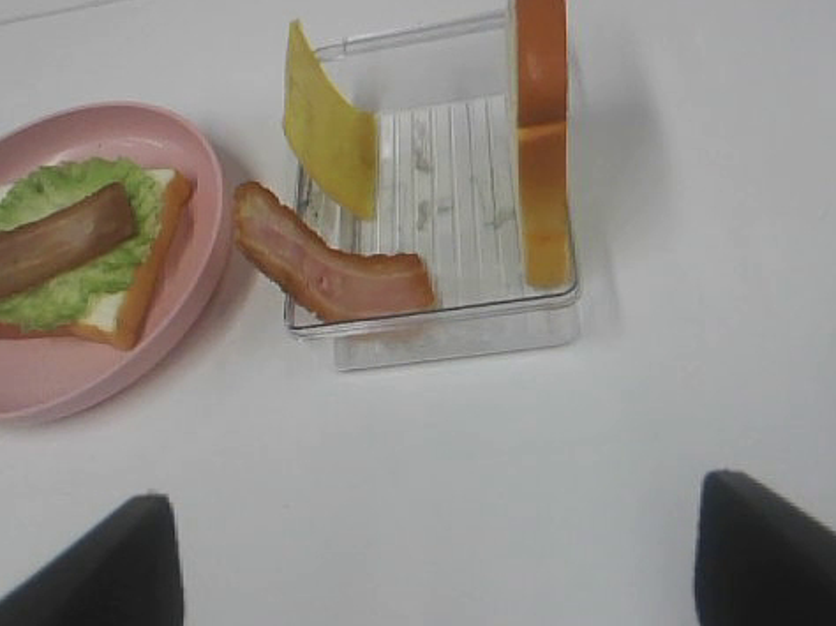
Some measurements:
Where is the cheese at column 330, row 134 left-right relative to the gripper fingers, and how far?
4.1 centimeters to the left
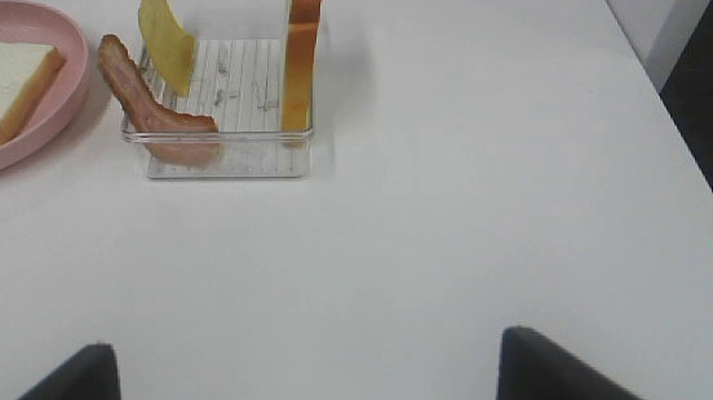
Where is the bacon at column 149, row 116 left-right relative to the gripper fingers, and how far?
9.8 centimeters to the left
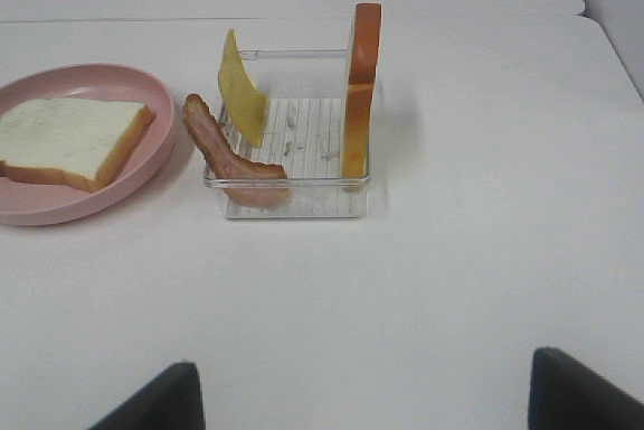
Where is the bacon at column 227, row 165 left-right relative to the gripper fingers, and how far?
9.8 centimeters to the left
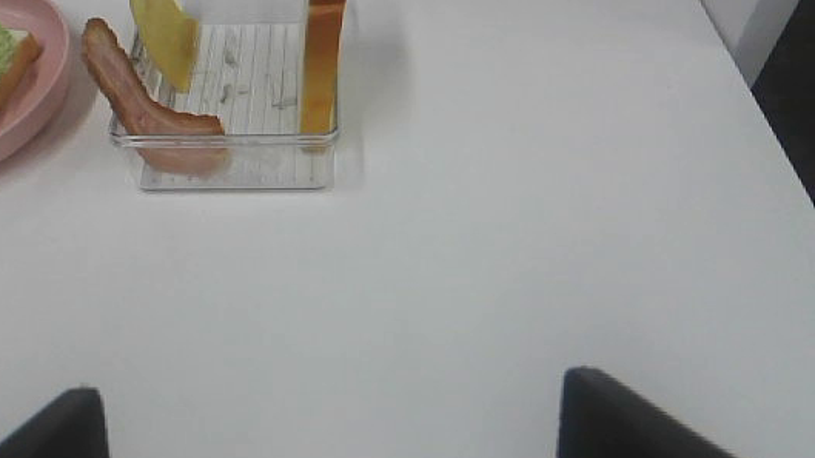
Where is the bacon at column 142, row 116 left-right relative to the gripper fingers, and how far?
9.8 centimeters to the left
